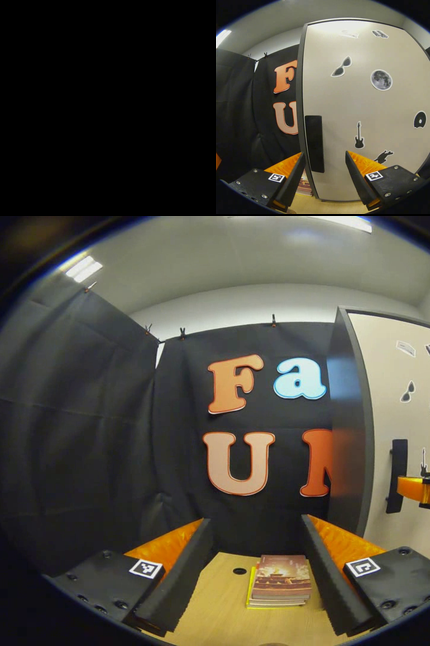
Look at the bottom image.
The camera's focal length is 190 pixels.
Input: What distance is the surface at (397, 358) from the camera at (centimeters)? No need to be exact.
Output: 22 centimeters.
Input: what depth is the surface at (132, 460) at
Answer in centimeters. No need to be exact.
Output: 73 centimeters.
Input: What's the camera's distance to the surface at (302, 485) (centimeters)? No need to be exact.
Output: 66 centimeters.
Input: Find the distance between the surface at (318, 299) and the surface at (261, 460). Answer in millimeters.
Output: 1481 millimeters.
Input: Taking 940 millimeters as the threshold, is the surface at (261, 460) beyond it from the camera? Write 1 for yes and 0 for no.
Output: 0
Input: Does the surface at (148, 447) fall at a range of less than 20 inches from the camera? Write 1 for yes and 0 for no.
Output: 0
